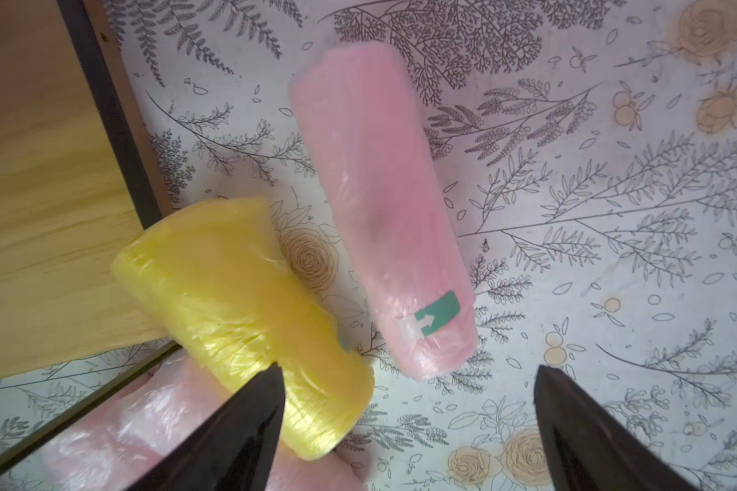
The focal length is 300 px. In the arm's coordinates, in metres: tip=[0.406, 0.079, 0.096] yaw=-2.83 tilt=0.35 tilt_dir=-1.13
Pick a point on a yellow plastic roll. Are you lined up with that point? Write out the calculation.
Yellow plastic roll: pixel (206, 270)
Where the gripper would land: (412, 327)
Offset right in the image ≈ -0.099 m
Offset up in the image ≈ 0.021 m
Image right, in the arm's axes = (cos(yaw), sin(yaw)) = (cos(-2.83), sin(-2.83)) = (-0.952, -0.307)
Image up, in the arm's axes = (-sin(yaw), cos(yaw)) = (0.307, -0.952)
Move = offset right · image right + offset up · image up = -0.099 · (-0.952, -0.307) + 0.021 · (0.307, -0.952) = (0.101, 0.010) m
Goal = tip + move = (0.406, 0.079) + (0.101, 0.010) = (0.507, 0.089) m
Distance to move = √(0.101² + 0.010²) = 0.101 m
Lined up (within 0.02 m)? 0.101 ≥ 0.02, so no
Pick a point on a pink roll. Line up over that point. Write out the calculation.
Pink roll: pixel (354, 98)
Where the gripper would land: (412, 327)
Offset right in the image ≈ -0.027 m
Offset up in the image ≈ 0.097 m
Image right, in the arm's axes = (cos(yaw), sin(yaw)) = (cos(-2.83), sin(-2.83)) = (-0.952, -0.307)
Image up, in the arm's axes = (-sin(yaw), cos(yaw)) = (0.307, -0.952)
Move = offset right · image right + offset up · image up = -0.027 · (-0.952, -0.307) + 0.097 · (0.307, -0.952) = (0.055, -0.084) m
Goal = tip + move = (0.406, 0.079) + (0.055, -0.084) = (0.461, -0.005) m
Distance to move = √(0.055² + (-0.084)²) = 0.100 m
Lined up already (within 0.02 m)? 0.100 ≥ 0.02, so no
